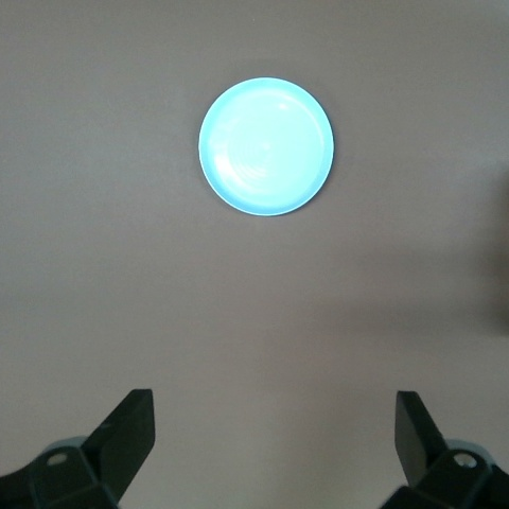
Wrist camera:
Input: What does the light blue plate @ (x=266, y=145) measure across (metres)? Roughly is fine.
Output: The light blue plate @ (x=266, y=145) has a width of 0.19m.
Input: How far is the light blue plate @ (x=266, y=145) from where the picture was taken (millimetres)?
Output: The light blue plate @ (x=266, y=145) sits 571mm from the camera.
